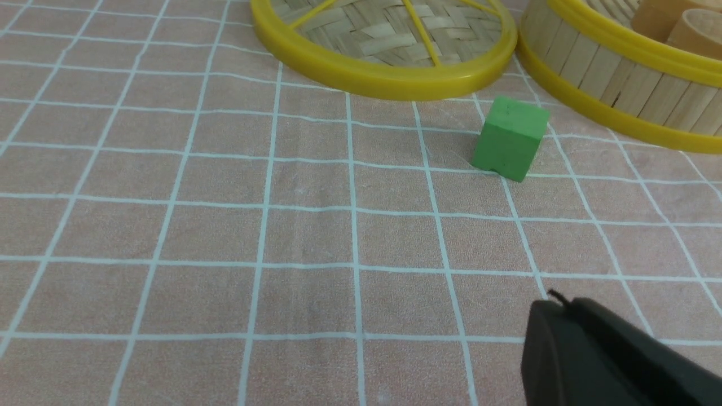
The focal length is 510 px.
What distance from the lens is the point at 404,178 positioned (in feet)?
1.01

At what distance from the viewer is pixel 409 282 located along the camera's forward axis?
0.836ft

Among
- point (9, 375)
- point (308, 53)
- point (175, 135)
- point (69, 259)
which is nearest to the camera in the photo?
point (9, 375)

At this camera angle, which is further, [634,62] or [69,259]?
[634,62]

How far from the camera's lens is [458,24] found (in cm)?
40.2

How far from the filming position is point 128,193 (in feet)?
0.89

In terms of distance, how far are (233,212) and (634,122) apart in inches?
11.20

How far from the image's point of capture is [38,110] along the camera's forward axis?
308mm

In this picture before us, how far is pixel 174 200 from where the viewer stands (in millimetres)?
272

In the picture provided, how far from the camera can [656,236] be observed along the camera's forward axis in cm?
30.3

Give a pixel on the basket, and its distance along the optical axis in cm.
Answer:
(620, 85), 35.5 cm

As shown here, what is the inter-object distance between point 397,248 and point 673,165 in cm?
21.9

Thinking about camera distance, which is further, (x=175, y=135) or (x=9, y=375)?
(x=175, y=135)

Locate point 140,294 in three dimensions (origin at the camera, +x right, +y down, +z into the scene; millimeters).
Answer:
(-101, 38, 231)

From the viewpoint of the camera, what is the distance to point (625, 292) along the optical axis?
0.885ft

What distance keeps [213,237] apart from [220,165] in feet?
0.18

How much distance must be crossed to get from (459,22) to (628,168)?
169mm

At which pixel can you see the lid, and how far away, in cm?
(390, 79), 35.4 cm

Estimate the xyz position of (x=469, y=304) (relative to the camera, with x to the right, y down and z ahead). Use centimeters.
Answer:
(5.2, 4.7, 25.1)
